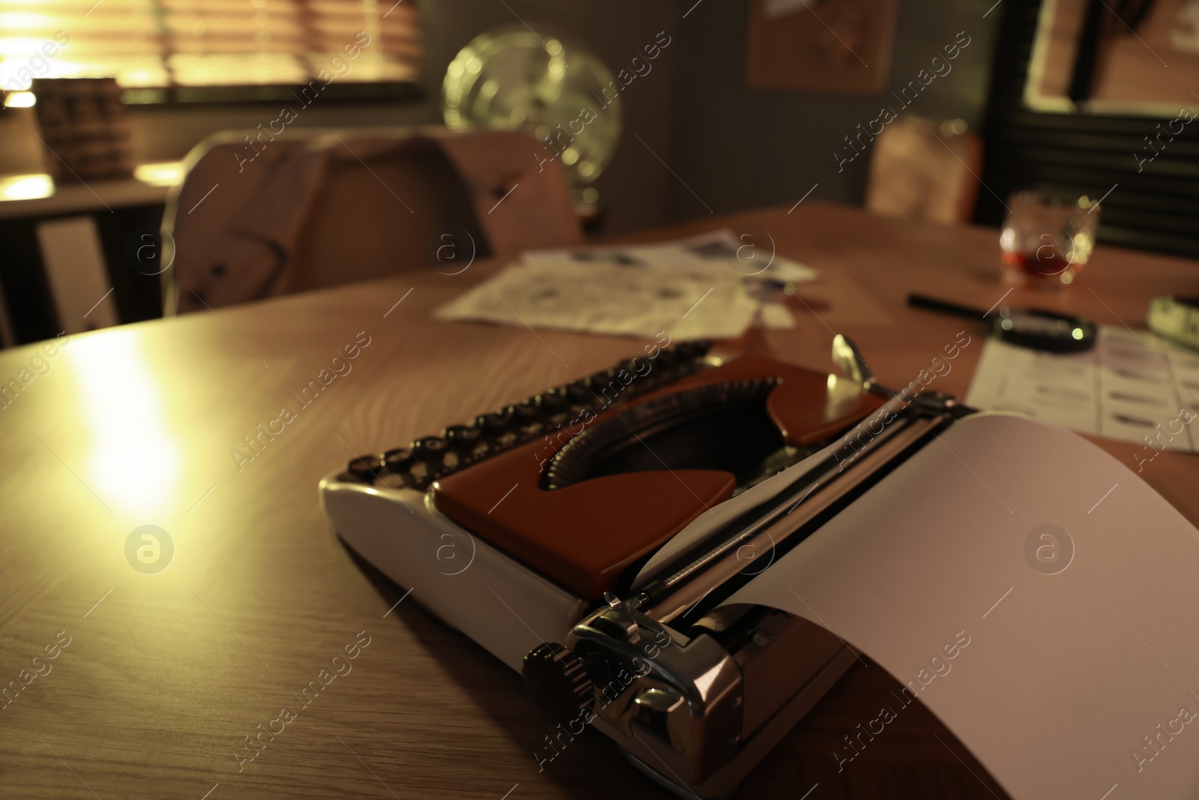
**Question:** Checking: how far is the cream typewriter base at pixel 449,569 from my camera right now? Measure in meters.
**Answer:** 0.505 meters.

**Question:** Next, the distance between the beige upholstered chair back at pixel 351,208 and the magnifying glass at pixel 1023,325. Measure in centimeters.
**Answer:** 79.0 centimeters.

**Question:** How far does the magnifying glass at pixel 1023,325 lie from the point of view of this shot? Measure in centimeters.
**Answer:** 85.4 centimeters.

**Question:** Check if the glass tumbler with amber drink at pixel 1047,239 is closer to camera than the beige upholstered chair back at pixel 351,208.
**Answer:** Yes.

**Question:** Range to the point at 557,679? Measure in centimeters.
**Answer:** 43.2 centimeters.

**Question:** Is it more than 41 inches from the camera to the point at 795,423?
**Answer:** No.

